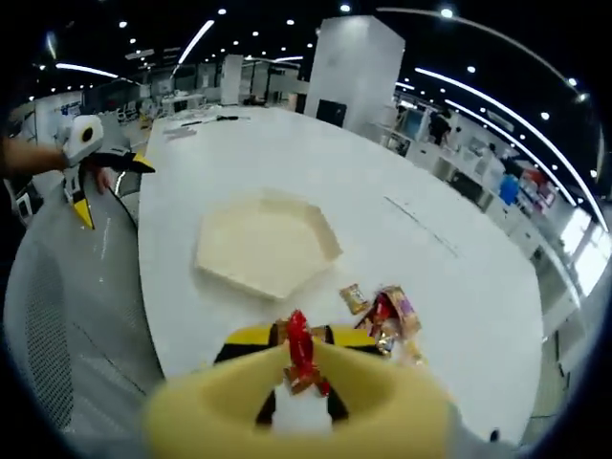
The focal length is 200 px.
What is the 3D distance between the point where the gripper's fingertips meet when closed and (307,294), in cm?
13.0

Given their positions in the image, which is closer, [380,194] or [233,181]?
[233,181]

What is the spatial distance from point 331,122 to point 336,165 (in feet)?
7.819

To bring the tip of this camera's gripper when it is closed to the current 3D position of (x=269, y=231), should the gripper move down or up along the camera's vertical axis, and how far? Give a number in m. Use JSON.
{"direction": "up", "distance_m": 0.062}

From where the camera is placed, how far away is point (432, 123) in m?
3.049

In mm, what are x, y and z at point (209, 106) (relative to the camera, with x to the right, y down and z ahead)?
(-749, -1055, 1270)

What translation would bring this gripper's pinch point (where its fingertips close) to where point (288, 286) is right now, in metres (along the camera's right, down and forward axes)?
(-0.029, 0.010, 0.126)

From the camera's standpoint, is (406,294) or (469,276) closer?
(406,294)

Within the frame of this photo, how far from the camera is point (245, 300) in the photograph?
23.3 cm

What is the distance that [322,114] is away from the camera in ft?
8.234

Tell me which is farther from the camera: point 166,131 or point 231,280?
point 166,131

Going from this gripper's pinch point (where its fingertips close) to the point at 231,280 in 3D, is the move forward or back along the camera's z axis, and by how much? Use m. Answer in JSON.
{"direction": "forward", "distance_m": 0.089}

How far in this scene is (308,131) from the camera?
96.2cm

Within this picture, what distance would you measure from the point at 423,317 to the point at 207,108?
1.714 metres

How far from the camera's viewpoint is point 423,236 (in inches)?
15.96

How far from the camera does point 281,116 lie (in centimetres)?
127.0

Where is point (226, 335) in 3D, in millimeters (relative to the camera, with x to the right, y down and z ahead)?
(-85, 112, 195)

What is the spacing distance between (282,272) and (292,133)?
2.658 ft

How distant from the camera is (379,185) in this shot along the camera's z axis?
0.569 meters

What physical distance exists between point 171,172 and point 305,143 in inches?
20.71

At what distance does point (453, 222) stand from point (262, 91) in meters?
6.448

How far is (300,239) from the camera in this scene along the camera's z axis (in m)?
0.324

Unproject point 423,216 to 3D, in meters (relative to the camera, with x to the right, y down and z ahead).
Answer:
(0.332, -0.052, 0.478)

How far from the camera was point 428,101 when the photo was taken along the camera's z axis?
3876mm

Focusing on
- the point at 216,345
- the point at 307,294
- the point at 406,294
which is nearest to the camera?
the point at 216,345

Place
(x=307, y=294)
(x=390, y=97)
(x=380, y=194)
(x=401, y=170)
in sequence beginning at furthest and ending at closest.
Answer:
(x=390, y=97)
(x=401, y=170)
(x=380, y=194)
(x=307, y=294)

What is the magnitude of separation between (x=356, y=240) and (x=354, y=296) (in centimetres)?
12.7
